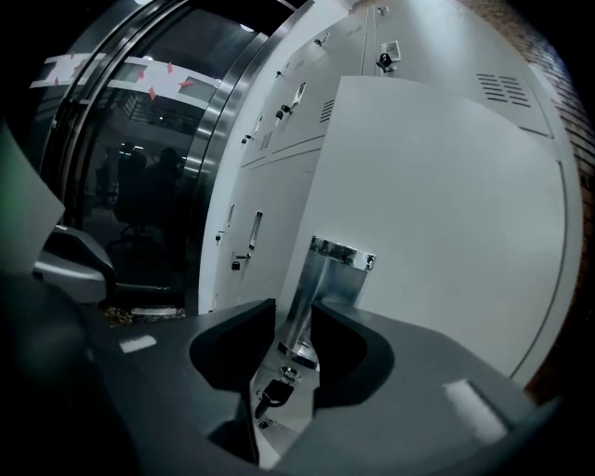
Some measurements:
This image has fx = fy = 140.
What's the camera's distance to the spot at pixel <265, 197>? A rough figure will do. About 14 inches.
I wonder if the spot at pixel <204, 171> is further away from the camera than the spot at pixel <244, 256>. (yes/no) Yes.
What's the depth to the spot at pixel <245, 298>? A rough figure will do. About 15 inches.
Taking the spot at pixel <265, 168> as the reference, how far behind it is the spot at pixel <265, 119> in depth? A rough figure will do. About 4 inches.
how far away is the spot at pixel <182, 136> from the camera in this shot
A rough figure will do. About 21 inches.
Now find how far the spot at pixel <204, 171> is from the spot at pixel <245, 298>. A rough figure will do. About 22 inches.
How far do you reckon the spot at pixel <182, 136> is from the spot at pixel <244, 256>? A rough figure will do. About 30 inches.
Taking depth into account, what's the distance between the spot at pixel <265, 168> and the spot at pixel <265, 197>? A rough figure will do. About 4 inches.
